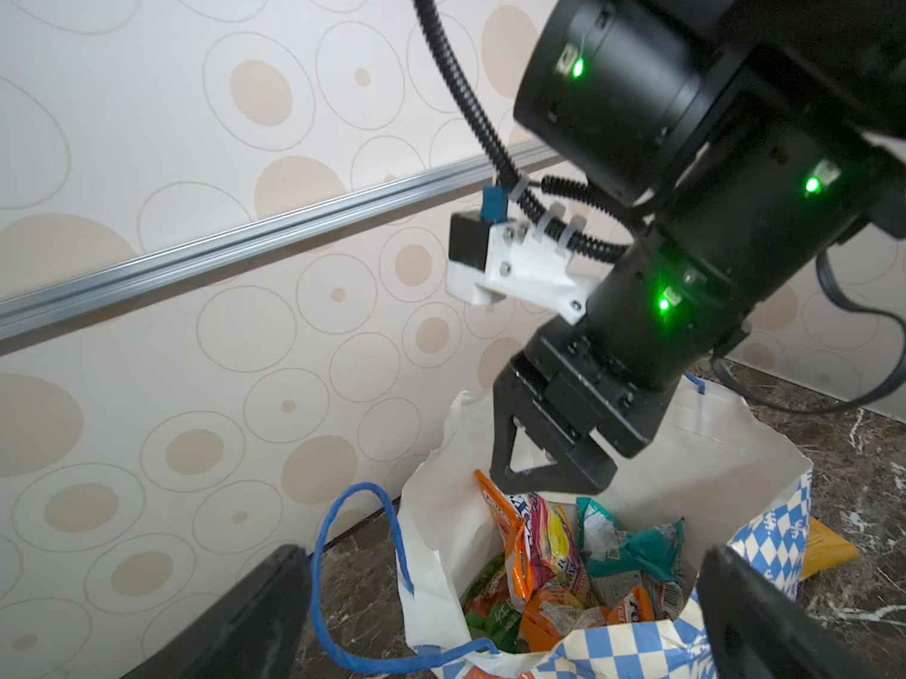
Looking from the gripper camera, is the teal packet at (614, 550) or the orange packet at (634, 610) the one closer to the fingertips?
orange packet
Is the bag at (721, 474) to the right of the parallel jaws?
Yes.
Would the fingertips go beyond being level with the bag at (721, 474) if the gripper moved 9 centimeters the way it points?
No.
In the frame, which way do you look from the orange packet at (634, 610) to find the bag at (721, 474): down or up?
up
